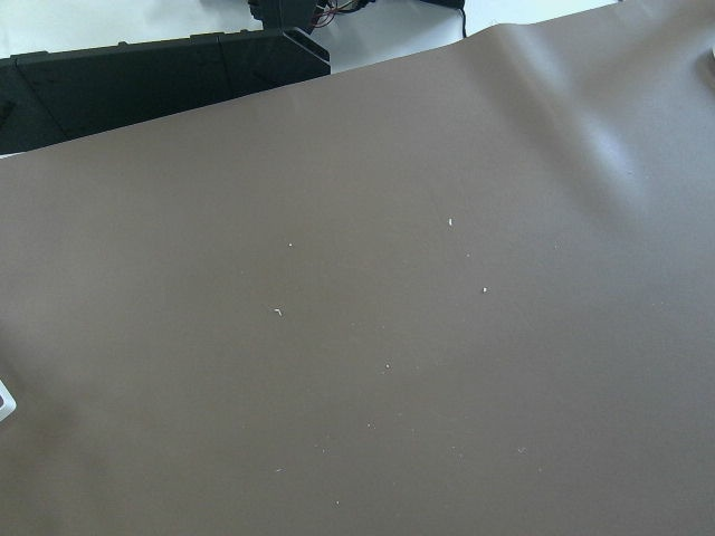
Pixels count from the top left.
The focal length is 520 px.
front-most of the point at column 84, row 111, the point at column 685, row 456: The point at column 685, row 456.
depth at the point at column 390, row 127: 519mm.
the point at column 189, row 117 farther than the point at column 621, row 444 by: 113mm.
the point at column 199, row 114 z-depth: 517mm.
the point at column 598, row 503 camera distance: 384mm.
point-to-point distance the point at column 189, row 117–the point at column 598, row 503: 491mm.
